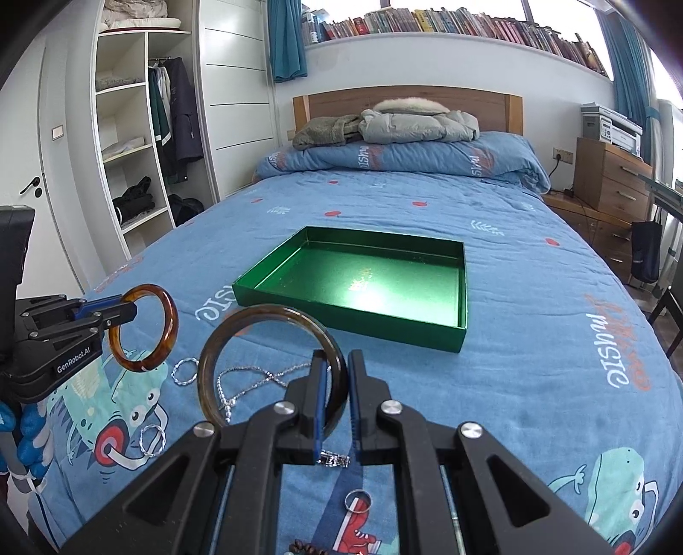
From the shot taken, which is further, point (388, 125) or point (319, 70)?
point (319, 70)

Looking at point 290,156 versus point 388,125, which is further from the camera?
point 290,156

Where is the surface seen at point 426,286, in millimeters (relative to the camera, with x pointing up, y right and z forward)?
(2, 127, 363)

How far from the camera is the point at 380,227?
563mm

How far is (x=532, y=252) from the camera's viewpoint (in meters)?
0.429

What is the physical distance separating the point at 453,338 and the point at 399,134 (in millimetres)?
1142

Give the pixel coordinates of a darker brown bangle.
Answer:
(239, 325)

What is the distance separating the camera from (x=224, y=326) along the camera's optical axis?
0.125 metres

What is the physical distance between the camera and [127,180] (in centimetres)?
115.6

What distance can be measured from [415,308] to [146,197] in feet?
4.837

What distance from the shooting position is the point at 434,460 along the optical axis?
0.050 metres

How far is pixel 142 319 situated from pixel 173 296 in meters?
0.073

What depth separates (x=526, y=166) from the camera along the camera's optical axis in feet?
2.960

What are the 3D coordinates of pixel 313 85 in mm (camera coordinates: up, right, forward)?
(1459, -177, 1479)

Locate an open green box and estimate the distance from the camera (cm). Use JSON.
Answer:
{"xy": [363, 273], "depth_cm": 40.2}

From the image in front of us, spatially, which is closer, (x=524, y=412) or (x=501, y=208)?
(x=524, y=412)

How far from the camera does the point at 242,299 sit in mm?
350

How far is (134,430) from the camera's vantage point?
19.6cm

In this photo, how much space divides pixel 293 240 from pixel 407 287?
0.747 feet
